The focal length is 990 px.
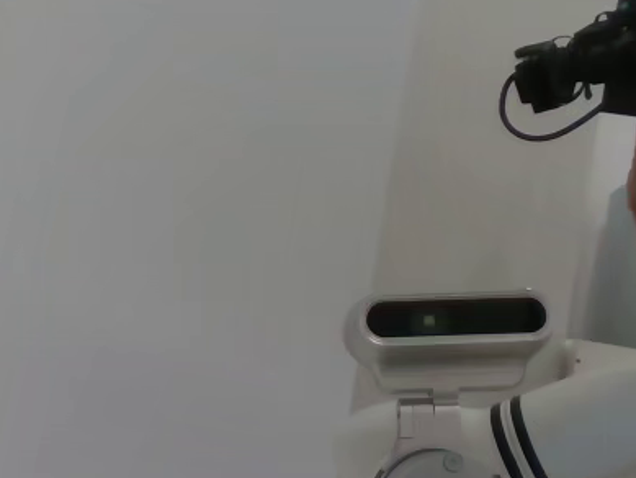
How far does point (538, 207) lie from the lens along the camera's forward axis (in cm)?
123.8

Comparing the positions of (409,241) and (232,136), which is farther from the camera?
(409,241)

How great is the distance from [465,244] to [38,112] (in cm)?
56.8

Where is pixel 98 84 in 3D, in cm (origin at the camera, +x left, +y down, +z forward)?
(19.0, -13.4, 85.6)

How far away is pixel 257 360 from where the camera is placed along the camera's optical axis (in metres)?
0.821

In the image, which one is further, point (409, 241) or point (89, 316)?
point (409, 241)

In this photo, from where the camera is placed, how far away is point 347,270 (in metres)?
0.834

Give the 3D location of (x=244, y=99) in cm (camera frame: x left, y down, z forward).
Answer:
(6.3, -12.1, 85.7)

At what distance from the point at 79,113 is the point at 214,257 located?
0.173 meters

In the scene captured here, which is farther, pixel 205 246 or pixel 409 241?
pixel 409 241

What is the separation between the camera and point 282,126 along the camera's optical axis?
2.802ft

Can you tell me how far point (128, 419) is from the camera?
2.671ft

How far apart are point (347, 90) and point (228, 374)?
10.35 inches

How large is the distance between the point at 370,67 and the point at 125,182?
0.233 metres

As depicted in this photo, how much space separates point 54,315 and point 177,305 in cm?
10.3

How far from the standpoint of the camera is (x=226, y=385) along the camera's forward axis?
32.21 inches

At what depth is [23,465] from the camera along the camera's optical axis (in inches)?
31.82

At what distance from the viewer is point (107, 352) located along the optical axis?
0.821 metres

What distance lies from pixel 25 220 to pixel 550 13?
2.427 feet

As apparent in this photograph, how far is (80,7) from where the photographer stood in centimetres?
86.6

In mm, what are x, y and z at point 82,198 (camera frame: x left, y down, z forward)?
(200, -34, 839)
